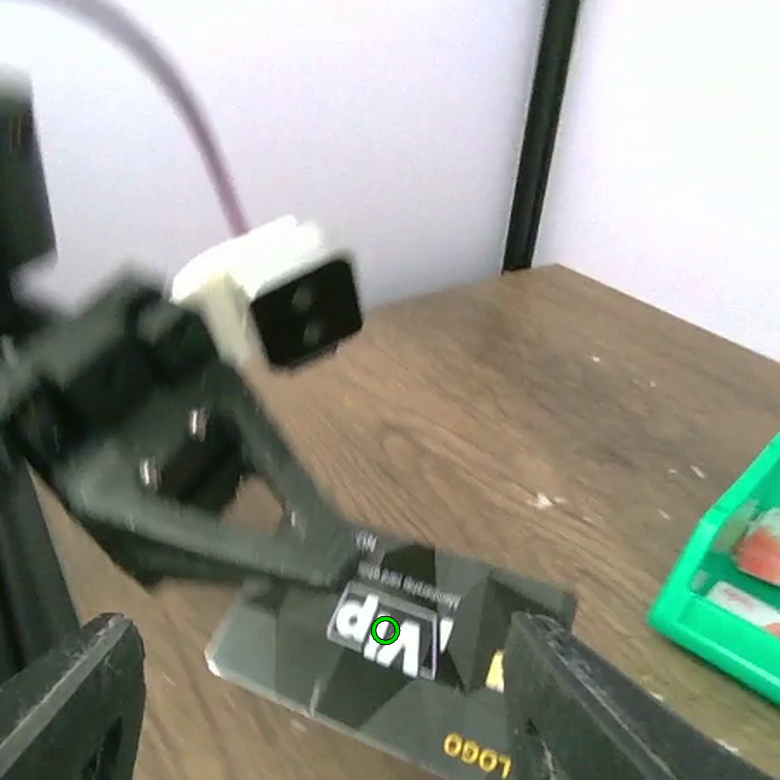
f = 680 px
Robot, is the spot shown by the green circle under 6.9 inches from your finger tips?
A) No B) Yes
B
